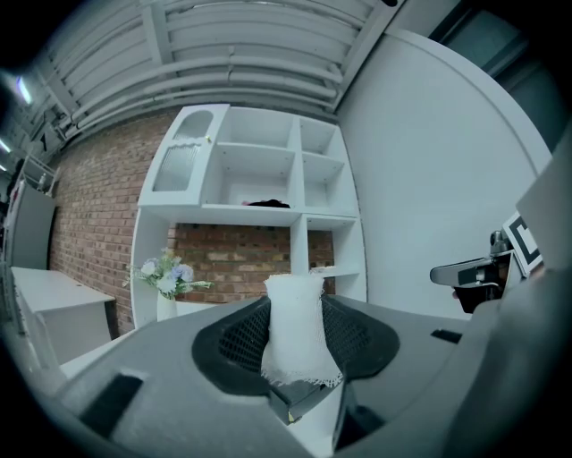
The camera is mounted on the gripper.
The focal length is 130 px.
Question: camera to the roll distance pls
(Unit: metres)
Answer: 0.090 meters

